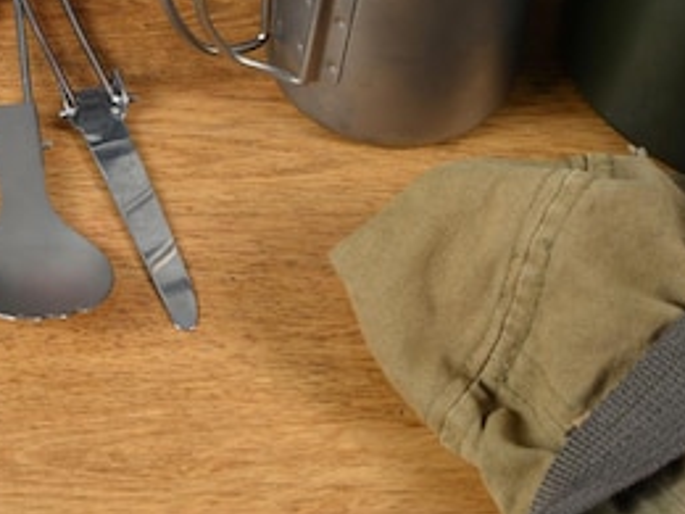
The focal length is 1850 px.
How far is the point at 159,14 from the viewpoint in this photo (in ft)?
2.32

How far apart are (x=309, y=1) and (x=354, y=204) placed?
3.0 inches

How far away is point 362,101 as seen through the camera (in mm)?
657

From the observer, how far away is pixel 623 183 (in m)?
0.58

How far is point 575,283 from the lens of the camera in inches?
22.6

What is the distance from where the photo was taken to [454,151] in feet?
2.23

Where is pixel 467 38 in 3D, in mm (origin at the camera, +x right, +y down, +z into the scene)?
(43, -75, 635)

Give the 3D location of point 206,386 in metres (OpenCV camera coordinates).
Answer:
(-0.04, 0.04, 0.60)

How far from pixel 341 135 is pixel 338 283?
2.7 inches

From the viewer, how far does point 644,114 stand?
2.19 feet

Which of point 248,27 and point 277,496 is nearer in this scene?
point 277,496

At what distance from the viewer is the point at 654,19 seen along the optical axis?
0.64 meters

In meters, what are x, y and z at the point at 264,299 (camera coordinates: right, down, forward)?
(-0.03, 0.01, 0.63)

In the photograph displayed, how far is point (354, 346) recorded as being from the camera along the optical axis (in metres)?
0.62

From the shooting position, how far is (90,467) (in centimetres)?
58

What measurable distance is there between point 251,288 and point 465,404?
9 centimetres

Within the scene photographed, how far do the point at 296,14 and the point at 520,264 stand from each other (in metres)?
0.13

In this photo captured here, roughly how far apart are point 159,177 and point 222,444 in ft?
0.37

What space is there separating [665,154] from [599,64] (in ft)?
0.13

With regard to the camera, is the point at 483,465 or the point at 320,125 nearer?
the point at 483,465
